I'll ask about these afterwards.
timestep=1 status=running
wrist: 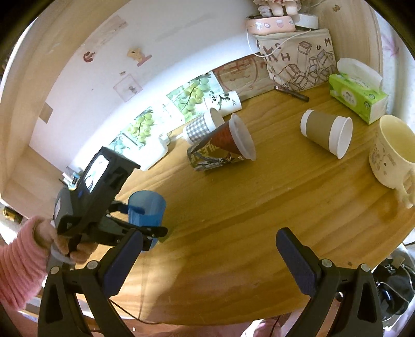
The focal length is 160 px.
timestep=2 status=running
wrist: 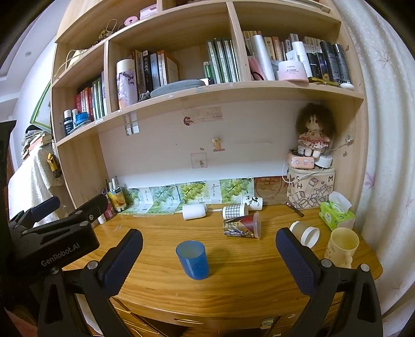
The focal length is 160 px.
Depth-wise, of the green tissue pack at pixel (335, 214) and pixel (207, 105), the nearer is the green tissue pack at pixel (335, 214).
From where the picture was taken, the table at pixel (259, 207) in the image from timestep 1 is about 24.1 centimetres away.
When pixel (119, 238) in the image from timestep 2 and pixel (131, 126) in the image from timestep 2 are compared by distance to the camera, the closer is pixel (119, 238) in the image from timestep 2.
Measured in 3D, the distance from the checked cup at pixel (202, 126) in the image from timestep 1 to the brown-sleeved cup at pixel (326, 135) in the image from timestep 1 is 24.2 centimetres.
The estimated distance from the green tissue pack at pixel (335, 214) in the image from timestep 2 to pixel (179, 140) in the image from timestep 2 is 68.6 centimetres.
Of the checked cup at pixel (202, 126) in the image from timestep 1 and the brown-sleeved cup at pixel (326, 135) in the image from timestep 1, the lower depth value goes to the brown-sleeved cup.
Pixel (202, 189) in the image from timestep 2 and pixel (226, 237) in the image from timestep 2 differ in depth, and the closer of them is pixel (226, 237) in the image from timestep 2.
